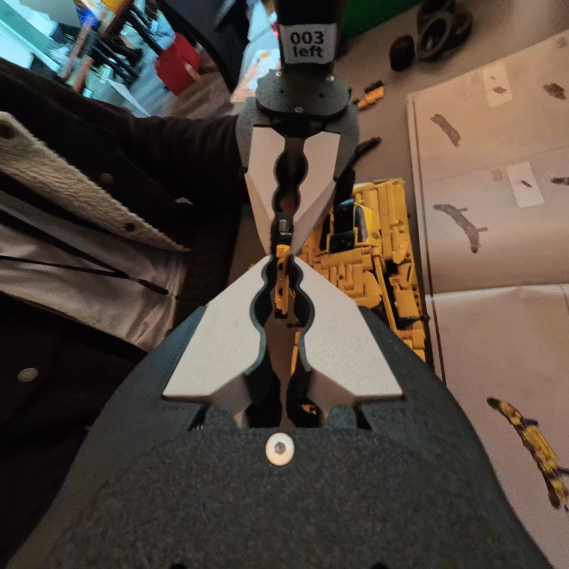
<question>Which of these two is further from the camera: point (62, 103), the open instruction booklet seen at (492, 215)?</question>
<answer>point (62, 103)</answer>
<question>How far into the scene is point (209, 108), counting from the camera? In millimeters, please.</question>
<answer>roughly 2191 millimeters</answer>
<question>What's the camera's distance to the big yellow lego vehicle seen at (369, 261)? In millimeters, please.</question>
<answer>roughly 213 millimeters</answer>
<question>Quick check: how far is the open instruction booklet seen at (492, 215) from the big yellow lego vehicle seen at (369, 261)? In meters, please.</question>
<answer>roughly 0.123 meters</answer>
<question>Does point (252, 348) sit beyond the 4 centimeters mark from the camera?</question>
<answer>yep</answer>
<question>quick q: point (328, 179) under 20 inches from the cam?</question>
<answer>yep</answer>
